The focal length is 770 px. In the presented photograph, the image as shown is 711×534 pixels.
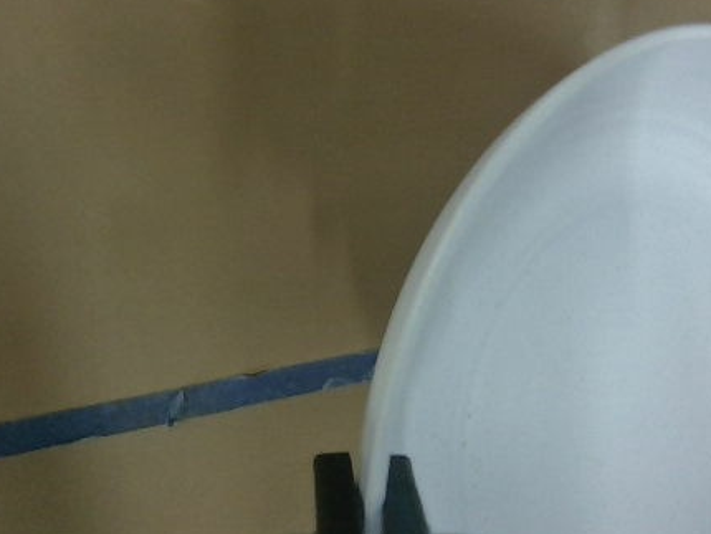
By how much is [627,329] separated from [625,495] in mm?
46

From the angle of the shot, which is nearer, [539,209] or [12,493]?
[539,209]

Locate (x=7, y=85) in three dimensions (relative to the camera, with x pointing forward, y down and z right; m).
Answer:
(0.172, -0.042, -0.081)

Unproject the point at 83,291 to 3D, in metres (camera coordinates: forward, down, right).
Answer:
(0.192, 0.006, -0.069)

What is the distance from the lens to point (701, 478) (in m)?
0.225

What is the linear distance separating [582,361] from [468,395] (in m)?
0.036

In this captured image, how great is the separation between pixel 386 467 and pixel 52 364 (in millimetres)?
97

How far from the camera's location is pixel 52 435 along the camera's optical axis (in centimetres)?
20.1

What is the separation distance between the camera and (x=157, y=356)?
20.5cm

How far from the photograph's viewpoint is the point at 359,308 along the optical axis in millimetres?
222

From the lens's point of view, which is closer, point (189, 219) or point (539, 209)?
point (539, 209)

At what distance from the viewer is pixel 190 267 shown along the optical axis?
0.201 m

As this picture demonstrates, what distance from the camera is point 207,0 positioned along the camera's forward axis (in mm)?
182

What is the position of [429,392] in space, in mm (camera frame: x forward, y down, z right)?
(169, 27, 16)

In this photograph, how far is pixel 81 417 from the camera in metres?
0.202

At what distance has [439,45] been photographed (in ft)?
0.682

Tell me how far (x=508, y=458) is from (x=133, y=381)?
0.098 metres

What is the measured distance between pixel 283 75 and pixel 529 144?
67mm

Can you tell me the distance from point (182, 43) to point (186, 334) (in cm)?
7.7

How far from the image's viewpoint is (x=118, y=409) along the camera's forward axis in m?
0.205
